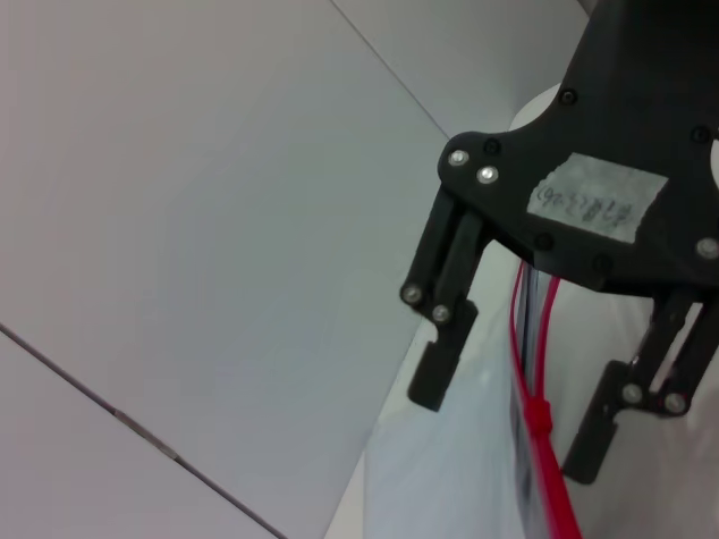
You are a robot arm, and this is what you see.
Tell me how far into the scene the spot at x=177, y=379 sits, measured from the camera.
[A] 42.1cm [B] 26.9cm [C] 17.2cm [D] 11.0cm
A

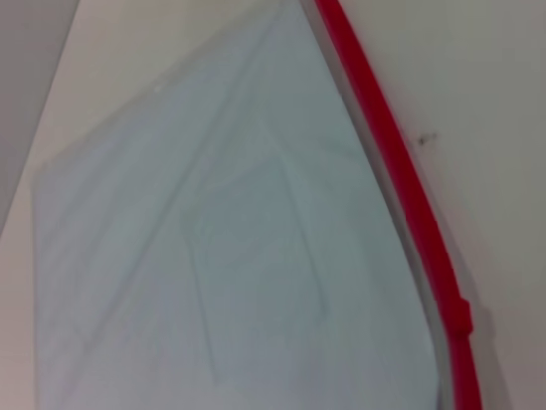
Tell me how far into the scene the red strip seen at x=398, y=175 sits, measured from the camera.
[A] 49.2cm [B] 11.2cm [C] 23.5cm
C

